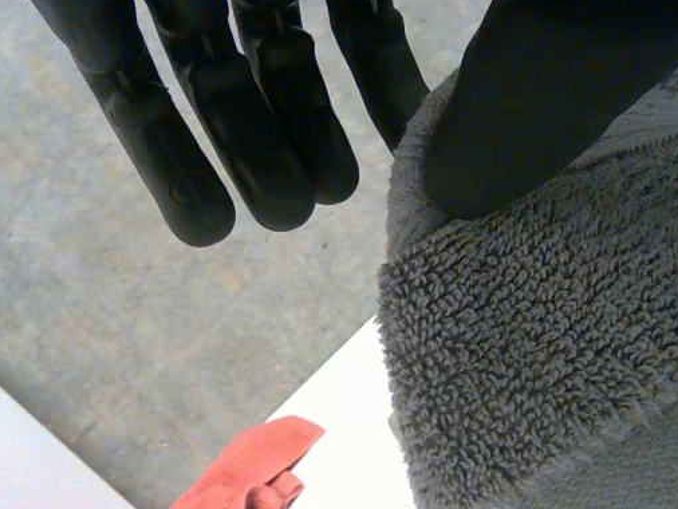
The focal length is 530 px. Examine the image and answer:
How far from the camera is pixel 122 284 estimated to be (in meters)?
0.585

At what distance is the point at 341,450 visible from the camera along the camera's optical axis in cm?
39.5

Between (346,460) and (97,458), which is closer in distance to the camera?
(346,460)

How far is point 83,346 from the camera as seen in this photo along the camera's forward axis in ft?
1.921

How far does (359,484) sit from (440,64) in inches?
18.71

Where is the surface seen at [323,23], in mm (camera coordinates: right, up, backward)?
(-18, 265, -592)

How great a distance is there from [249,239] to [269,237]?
0.023 metres

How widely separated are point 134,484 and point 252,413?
0.153 m

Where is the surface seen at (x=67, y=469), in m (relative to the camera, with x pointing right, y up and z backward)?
(-0.282, -0.223, -0.551)

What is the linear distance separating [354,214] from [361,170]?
0.170 ft

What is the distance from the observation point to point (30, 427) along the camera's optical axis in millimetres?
551

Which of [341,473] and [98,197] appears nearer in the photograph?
[341,473]

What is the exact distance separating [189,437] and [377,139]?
40.6 centimetres

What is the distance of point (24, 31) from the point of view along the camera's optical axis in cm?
55.1

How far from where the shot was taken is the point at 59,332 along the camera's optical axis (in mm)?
581

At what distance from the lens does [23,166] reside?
562mm

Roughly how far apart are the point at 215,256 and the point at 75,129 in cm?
20.4

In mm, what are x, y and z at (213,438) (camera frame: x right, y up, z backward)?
(-144, -212, -613)

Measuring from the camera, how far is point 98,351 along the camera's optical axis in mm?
588

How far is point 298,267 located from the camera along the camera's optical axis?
2.001 feet

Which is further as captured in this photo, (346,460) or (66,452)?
(66,452)
